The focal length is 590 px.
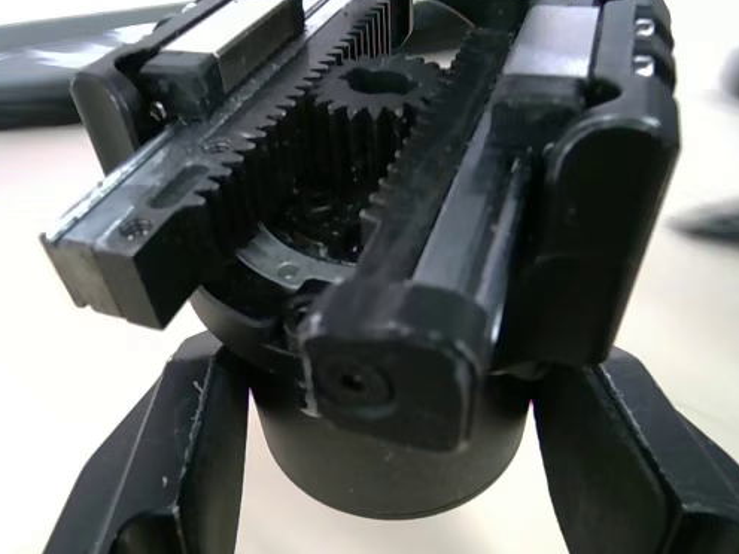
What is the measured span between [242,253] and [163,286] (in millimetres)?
13

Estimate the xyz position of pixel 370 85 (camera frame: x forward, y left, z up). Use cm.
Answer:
(7.8, 0.0, 2.5)

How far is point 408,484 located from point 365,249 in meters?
0.04

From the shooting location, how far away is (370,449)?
7.5 cm

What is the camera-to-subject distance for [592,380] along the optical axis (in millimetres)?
71

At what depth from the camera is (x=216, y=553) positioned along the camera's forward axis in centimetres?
6.5

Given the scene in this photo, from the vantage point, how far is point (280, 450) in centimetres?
8.9

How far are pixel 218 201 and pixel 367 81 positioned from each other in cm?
2.9

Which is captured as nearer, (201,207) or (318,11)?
(201,207)

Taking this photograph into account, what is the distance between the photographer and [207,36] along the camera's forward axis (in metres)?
0.07

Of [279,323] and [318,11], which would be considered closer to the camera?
[279,323]

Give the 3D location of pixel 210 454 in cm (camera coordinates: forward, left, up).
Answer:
(6.5, 1.8, -2.0)

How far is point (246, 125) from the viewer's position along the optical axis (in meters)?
0.07

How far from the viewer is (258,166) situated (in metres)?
0.06

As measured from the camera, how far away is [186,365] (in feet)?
0.24

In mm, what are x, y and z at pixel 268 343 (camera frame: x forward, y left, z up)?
(65, 11, -7)

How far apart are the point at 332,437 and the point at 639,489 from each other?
36 mm

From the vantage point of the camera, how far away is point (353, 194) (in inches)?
2.95

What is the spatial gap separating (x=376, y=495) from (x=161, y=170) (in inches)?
2.06

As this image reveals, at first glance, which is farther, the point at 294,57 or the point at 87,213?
the point at 294,57

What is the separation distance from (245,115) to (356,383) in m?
0.04
